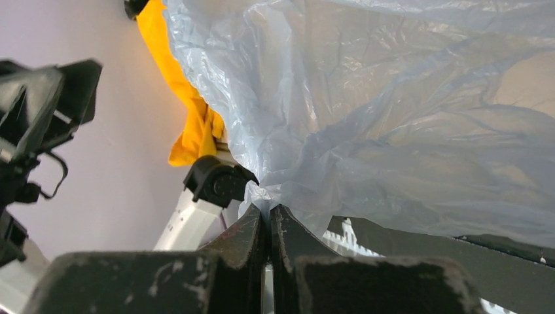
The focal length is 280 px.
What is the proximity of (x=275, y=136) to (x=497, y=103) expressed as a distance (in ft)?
0.614

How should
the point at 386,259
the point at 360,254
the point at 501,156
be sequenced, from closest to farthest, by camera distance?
the point at 386,259, the point at 501,156, the point at 360,254

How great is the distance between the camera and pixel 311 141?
0.618ft

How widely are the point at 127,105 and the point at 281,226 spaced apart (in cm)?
69.4

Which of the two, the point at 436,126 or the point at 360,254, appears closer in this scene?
the point at 436,126

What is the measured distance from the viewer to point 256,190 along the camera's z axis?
0.144 metres

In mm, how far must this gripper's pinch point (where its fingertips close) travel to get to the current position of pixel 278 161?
24

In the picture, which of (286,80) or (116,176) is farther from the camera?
(116,176)

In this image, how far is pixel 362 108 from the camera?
0.763 feet

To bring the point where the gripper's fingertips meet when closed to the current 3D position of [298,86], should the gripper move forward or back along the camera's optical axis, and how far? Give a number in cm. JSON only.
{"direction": "forward", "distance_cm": 6.2}

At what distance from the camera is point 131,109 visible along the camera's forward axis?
0.677 m

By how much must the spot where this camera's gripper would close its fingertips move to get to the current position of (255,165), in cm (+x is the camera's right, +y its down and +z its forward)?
(-0.9, -1.7, 1.3)

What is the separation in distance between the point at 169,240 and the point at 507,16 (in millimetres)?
483

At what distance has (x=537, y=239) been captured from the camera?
222 millimetres

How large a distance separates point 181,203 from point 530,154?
1.431ft

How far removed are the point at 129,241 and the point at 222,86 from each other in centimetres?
64.9

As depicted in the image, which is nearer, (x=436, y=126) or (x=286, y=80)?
(x=286, y=80)

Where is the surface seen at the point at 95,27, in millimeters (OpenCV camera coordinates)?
(-405, -294, 623)

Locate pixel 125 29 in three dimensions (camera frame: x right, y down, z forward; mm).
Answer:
(-356, -304, 656)

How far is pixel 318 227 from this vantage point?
16.4cm

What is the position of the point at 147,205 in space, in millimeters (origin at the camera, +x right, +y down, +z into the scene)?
(-330, 119, 715)

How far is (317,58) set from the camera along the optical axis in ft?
0.763

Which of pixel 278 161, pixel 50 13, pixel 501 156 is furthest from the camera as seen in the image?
pixel 50 13

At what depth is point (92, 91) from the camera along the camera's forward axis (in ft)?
0.918

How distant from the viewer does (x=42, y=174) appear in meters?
0.588

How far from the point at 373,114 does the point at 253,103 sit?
0.106 meters

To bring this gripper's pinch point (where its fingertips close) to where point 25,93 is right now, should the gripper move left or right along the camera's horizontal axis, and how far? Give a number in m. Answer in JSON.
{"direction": "left", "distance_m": 0.209}
